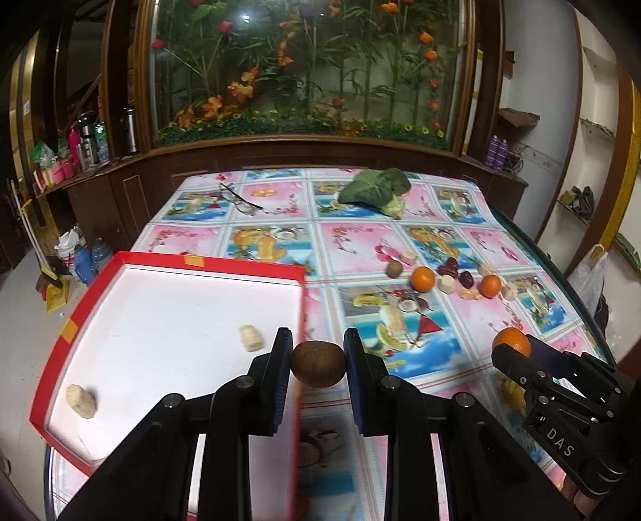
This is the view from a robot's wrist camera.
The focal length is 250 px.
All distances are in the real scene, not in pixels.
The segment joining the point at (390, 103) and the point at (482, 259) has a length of 1.121 m.
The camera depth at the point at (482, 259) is 0.350 m.
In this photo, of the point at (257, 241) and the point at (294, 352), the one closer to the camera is the point at (294, 352).
